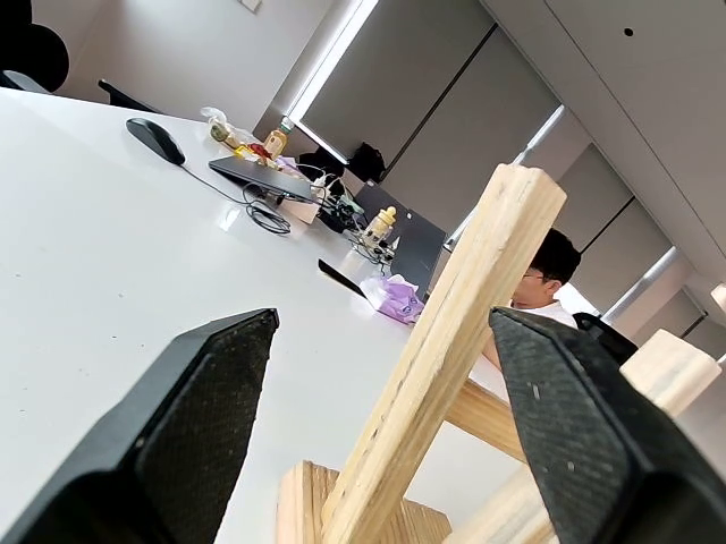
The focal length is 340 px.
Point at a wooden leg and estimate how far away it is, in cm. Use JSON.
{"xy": [520, 203], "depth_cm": 14.1}
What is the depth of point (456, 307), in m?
0.15
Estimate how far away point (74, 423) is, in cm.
16.9
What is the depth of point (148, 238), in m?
0.35
